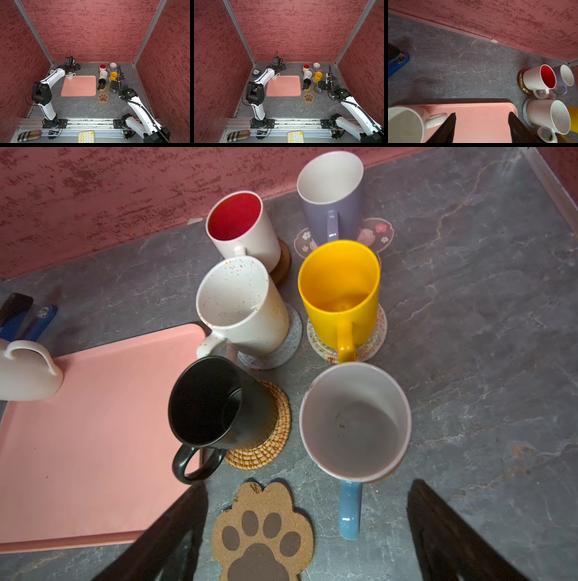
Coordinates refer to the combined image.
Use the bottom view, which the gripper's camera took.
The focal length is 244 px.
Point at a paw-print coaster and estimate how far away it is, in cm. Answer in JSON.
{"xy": [262, 537], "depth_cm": 26.6}
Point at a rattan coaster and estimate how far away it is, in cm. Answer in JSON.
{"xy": [276, 435], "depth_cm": 30.2}
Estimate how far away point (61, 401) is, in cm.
40.9
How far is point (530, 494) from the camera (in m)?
0.230
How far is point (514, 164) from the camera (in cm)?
35.8
